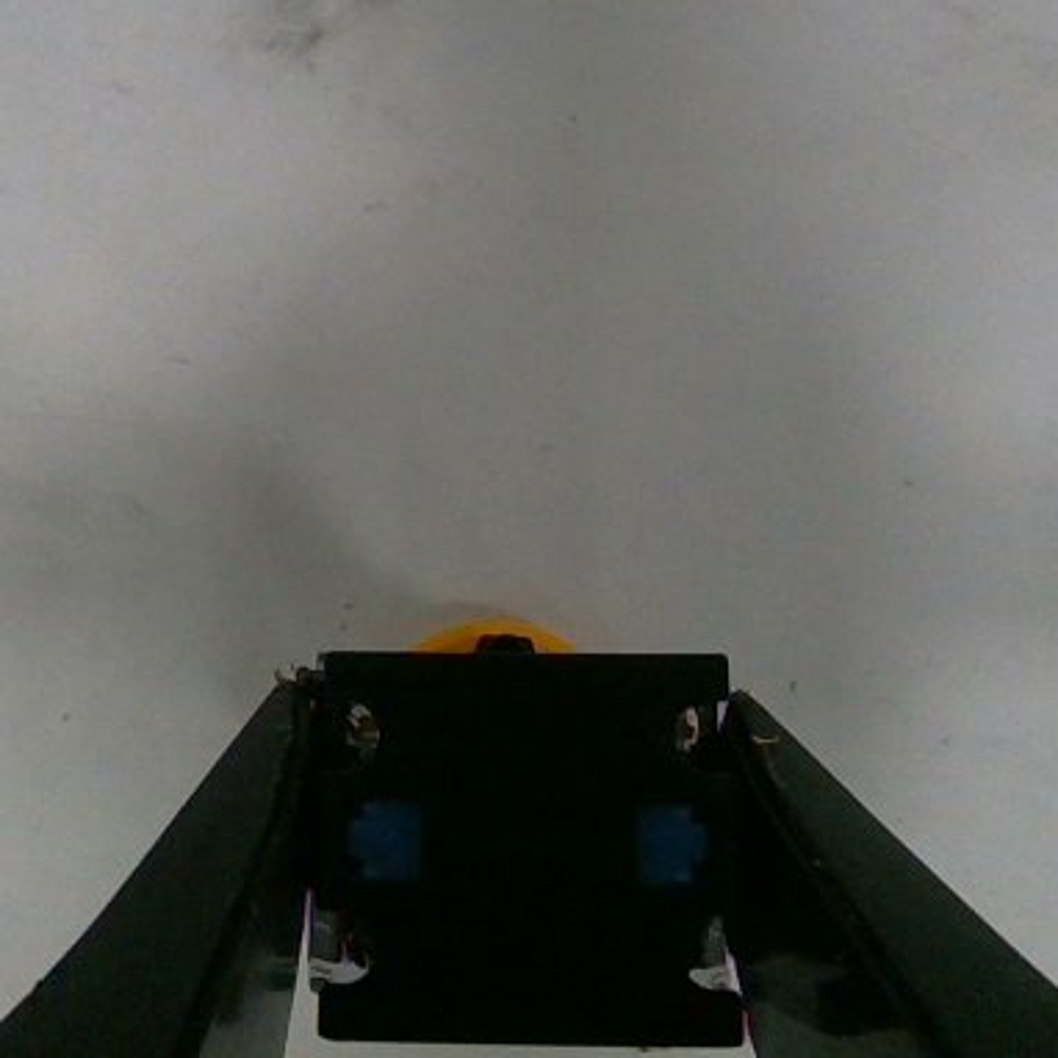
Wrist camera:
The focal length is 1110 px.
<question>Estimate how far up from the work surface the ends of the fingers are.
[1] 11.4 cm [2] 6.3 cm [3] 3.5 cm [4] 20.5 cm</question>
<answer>2</answer>
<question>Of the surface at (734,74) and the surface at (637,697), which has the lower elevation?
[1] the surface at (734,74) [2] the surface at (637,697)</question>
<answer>1</answer>
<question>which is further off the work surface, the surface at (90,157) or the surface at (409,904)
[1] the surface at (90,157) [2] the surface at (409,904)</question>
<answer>2</answer>
